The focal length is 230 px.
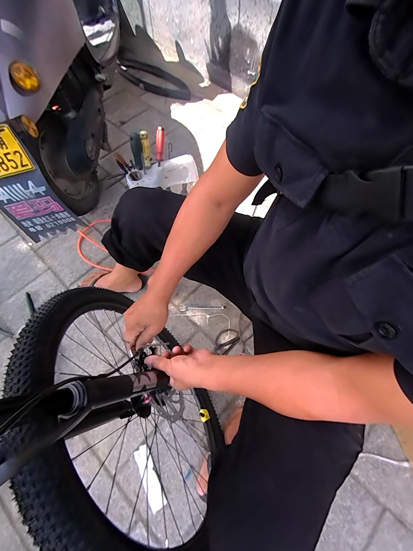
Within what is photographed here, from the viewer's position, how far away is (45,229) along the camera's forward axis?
851 millimetres

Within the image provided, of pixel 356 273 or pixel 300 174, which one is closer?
pixel 356 273

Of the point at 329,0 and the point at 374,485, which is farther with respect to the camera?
the point at 374,485

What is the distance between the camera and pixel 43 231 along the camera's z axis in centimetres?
85.4

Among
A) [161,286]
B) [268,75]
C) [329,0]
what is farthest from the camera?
[161,286]

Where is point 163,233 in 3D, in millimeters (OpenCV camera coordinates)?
(-104, -103, 567)

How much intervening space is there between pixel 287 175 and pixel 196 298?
0.72m

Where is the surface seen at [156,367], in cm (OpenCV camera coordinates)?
(-10.4, 19.1, 48.2)

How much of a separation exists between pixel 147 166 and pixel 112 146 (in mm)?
636

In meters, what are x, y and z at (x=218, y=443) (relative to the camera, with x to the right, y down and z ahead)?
(0.034, 0.465, 0.642)

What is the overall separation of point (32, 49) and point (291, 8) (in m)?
0.87

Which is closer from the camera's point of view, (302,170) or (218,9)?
(302,170)

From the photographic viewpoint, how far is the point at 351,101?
16.9cm

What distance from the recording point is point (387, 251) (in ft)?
0.58

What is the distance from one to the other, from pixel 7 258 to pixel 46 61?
2.389 ft

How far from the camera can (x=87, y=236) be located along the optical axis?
1018 millimetres

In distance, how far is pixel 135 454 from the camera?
720 millimetres

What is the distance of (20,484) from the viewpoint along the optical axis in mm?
248

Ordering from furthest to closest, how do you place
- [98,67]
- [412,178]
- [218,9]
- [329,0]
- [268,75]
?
[218,9] → [98,67] → [268,75] → [329,0] → [412,178]

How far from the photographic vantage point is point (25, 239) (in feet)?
3.30

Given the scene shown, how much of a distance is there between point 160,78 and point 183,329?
5.183 ft

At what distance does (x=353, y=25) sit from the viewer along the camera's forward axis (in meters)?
0.17

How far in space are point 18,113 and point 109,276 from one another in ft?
1.75
